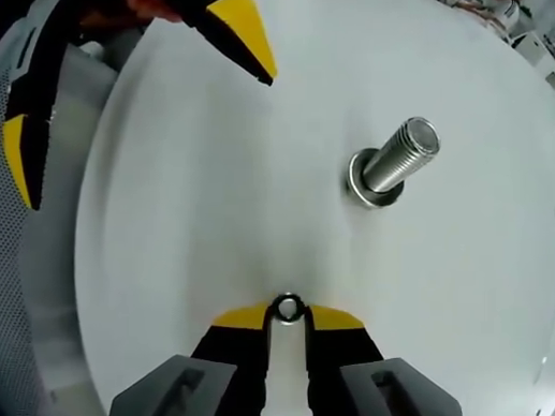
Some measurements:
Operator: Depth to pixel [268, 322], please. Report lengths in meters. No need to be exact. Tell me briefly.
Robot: The depth at pixel [268, 322] is 0.09 m.
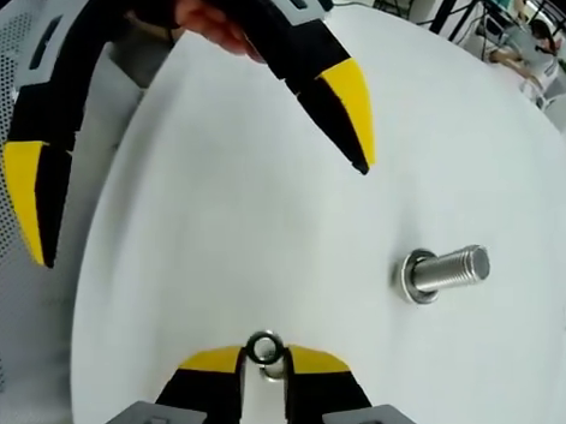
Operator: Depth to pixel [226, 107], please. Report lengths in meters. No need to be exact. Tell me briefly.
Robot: The depth at pixel [226, 107] is 0.19 m.
